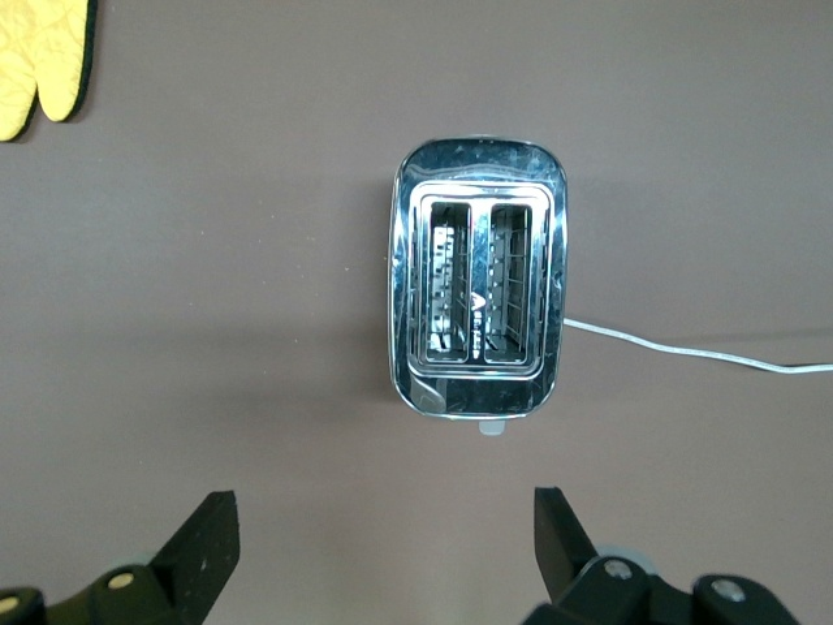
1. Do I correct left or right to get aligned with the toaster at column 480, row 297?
right
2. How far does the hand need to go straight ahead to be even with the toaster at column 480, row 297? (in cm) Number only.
28.4
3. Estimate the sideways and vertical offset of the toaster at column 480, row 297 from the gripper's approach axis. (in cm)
right 6.7 and up 4.2
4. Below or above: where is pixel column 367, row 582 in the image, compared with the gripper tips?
below
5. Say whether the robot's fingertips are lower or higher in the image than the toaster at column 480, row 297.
lower
